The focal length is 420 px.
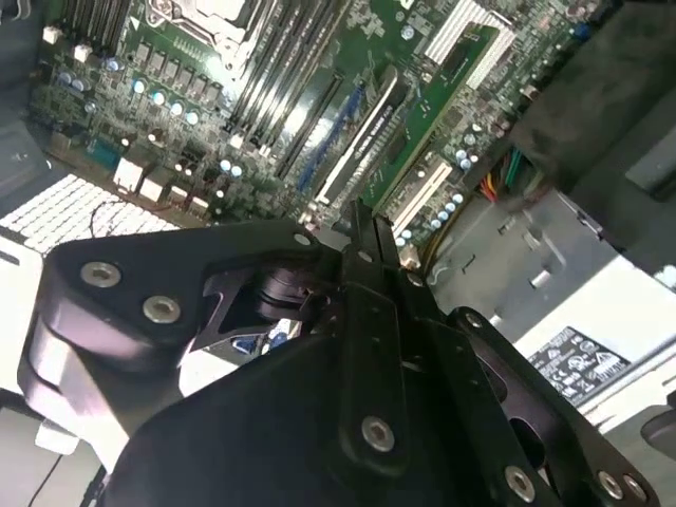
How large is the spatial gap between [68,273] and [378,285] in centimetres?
7.5

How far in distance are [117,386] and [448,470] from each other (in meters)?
0.058

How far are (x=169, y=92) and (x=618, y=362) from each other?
0.337 meters

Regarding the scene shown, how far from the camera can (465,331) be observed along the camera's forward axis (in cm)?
11.8

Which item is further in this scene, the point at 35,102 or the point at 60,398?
the point at 35,102

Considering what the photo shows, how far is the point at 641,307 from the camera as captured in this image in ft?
0.686

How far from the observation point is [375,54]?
0.933ft

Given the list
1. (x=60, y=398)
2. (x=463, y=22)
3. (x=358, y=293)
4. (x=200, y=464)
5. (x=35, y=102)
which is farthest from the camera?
(x=35, y=102)

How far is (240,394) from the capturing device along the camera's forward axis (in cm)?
6.9

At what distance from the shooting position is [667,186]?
0.609ft

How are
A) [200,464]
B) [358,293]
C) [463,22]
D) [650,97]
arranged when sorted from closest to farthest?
[200,464], [358,293], [650,97], [463,22]

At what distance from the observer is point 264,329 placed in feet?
0.361

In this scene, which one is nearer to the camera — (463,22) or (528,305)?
(528,305)

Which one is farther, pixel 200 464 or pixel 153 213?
pixel 153 213

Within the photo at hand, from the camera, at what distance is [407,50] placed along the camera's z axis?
282mm

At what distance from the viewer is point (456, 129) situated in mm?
309

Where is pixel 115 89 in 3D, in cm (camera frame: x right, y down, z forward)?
(-16.1, -11.8, 30.2)

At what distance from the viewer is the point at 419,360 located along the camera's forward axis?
0.100m

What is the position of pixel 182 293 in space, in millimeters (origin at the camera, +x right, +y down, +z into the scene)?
(-29, 8, 79)

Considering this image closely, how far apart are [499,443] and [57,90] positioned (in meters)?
0.362

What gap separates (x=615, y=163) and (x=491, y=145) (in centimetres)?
12.0

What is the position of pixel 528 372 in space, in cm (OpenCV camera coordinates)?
(5.1, 3.2, 11.0)

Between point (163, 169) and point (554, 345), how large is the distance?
0.983ft
